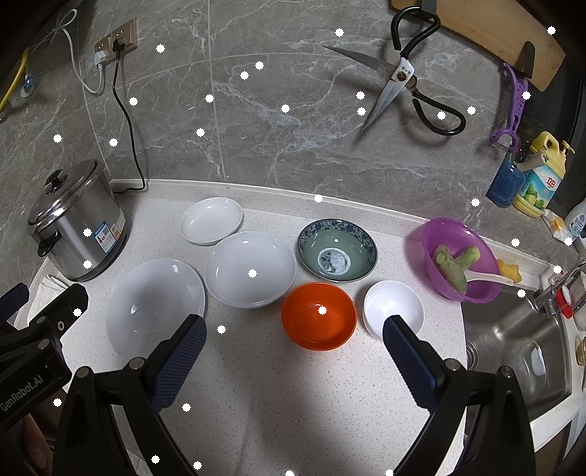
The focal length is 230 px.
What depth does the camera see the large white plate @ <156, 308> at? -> approx. 344 mm
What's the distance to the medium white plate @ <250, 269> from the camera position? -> approx. 405 mm
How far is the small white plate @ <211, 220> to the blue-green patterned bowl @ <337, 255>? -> approx. 286 mm
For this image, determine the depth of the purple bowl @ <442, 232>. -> approx. 415 mm
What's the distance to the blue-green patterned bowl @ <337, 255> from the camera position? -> approx. 432 mm
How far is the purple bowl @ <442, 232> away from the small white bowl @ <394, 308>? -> approx. 212 mm
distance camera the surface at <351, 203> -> approx. 454 mm
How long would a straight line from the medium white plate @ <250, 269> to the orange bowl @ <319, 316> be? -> approx. 150 mm
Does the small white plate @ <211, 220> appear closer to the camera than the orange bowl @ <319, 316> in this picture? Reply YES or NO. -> NO
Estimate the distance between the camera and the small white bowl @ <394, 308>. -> approx. 364 mm
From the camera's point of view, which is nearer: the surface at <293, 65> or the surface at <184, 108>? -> the surface at <293, 65>
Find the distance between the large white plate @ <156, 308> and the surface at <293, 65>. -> approx. 477 mm
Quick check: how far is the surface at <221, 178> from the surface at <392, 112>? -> approx. 383 mm
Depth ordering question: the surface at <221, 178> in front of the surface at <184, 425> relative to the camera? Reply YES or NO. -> NO
